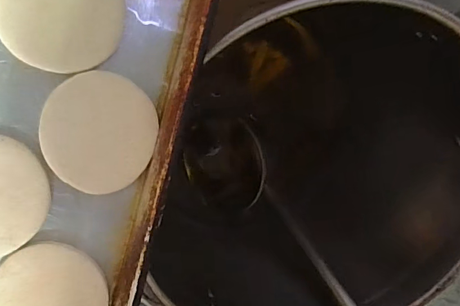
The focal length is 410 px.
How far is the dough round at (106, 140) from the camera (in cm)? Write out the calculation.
Edge pixels: (98, 69), (98, 195)
Actual span ~ 10.6 cm
Apparent span = 195 - 69 = 126 px
Distance = focal length * actual span / apparent span = 410 * 10.6 / 126 = 34.5 cm
